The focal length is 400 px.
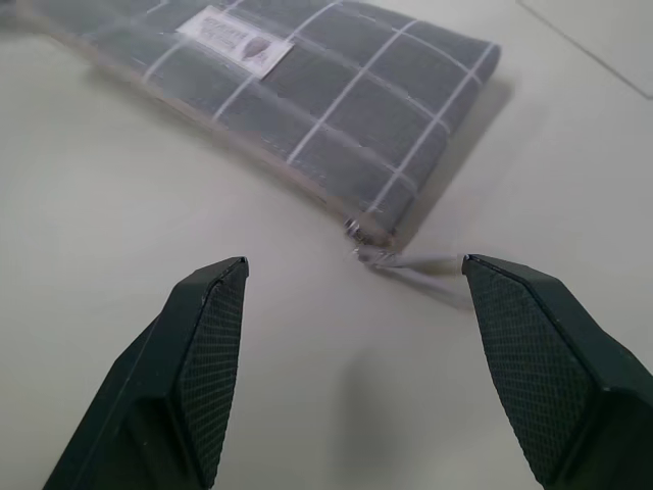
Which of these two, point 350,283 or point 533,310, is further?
point 350,283

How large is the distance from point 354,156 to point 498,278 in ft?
0.300

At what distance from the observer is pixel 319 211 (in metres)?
0.172

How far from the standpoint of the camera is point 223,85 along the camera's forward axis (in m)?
0.174

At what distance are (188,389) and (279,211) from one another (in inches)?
4.58

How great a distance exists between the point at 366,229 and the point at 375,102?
58 millimetres

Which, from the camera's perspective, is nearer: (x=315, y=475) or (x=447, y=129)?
(x=315, y=475)

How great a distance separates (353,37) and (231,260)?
0.141 meters

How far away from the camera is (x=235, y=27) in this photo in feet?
0.621

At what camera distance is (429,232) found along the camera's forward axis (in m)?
0.168

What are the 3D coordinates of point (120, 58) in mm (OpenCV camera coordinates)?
(-90, -83, 178)

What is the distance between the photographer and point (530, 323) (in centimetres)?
7.2

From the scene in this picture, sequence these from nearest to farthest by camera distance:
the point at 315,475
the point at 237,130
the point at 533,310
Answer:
the point at 533,310 → the point at 315,475 → the point at 237,130

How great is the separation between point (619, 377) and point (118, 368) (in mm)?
74

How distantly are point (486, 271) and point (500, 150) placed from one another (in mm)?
119

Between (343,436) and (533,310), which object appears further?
(343,436)

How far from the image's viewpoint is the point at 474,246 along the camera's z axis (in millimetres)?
164

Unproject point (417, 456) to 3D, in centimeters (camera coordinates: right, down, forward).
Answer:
(2.9, 6.5, 12.2)

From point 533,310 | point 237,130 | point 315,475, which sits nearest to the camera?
point 533,310

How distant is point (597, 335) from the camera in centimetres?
6.4

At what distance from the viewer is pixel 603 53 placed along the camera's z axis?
0.223m

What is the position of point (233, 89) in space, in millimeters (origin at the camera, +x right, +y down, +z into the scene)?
(-38, -67, 173)

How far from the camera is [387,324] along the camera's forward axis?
5.85 inches
